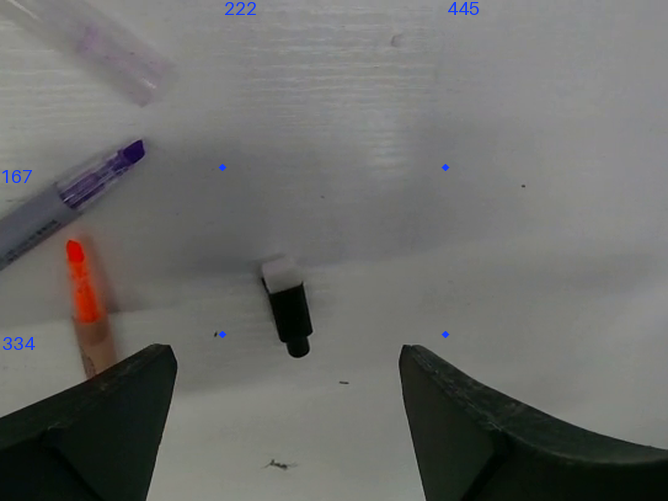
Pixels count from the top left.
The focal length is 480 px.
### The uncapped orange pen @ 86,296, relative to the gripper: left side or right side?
left

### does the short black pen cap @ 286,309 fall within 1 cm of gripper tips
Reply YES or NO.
NO

